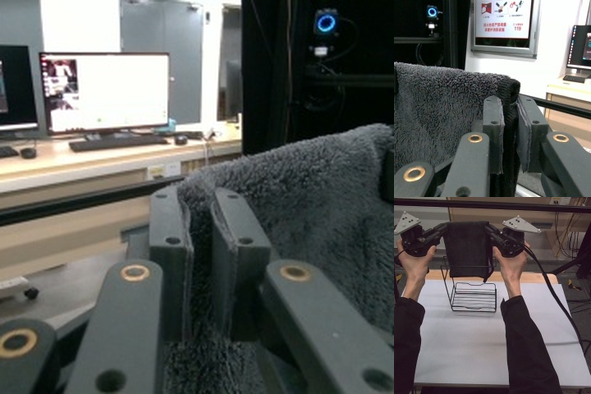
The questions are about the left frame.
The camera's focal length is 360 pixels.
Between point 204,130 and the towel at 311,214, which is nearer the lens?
towel at 311,214
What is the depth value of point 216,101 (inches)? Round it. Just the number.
205
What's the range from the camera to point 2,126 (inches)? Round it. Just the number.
57
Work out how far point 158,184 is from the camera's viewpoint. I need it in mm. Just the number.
1186
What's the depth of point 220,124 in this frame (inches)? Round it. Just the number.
82
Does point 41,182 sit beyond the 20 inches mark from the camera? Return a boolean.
True
